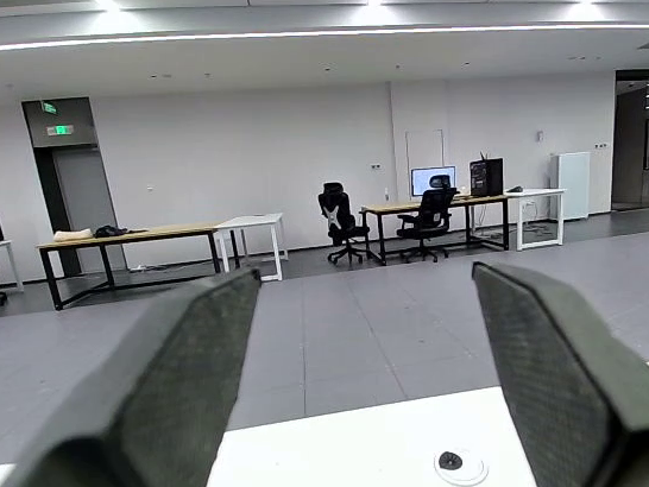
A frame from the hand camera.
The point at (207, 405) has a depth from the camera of 2.8 in.
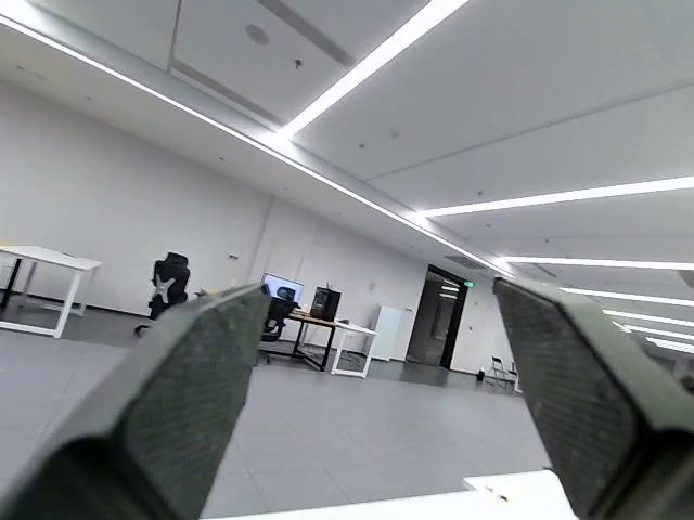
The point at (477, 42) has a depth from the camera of 72.6 in.
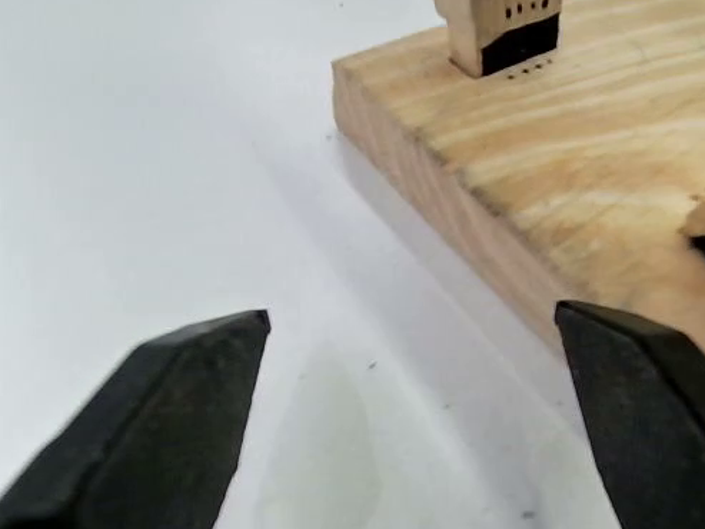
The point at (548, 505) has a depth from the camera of 4.0 in.
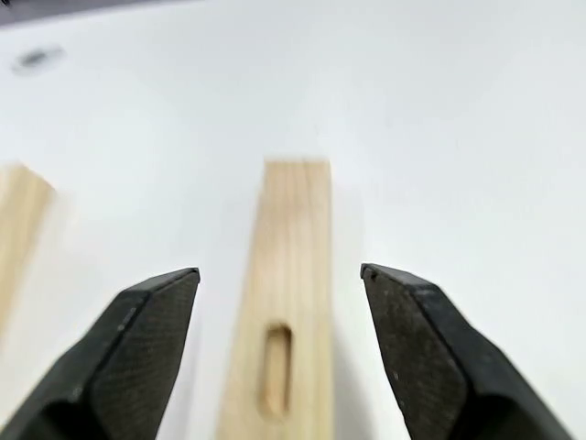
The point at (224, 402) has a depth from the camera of 4.0 in.
